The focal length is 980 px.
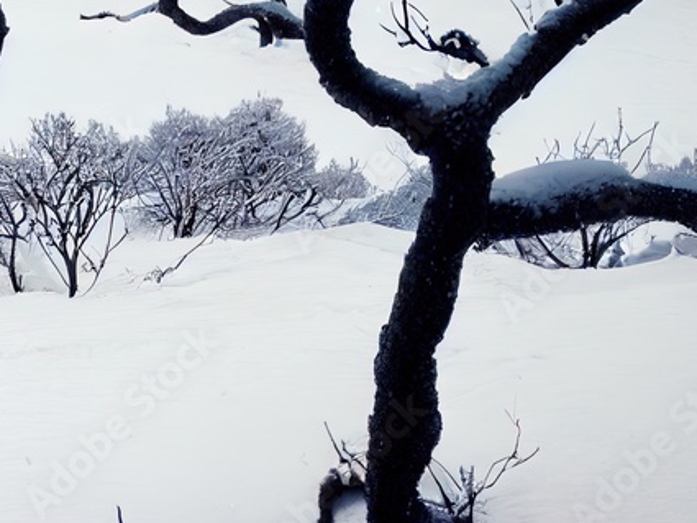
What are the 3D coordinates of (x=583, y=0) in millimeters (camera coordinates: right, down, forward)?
(811, -920, 3541)

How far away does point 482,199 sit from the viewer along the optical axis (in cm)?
348

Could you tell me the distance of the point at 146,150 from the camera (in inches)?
444

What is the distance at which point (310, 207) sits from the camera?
12203mm

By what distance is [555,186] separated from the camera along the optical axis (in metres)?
3.71

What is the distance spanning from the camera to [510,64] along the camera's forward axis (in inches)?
137

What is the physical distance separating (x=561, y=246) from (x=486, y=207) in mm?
7675

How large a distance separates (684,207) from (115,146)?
8.02 m

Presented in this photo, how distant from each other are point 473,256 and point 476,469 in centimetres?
408

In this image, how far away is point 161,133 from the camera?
1154 cm

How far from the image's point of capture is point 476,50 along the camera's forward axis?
4200mm

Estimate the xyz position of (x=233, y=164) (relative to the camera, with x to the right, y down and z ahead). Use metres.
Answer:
(-1.37, -1.15, 11.50)

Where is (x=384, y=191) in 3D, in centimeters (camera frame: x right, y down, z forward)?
(43, -90, 1254)

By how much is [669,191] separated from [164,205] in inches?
319

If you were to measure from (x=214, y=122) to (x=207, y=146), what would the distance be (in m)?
0.45

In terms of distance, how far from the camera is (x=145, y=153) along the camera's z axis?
11223 mm

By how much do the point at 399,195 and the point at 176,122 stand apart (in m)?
2.86

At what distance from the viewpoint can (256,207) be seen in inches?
466
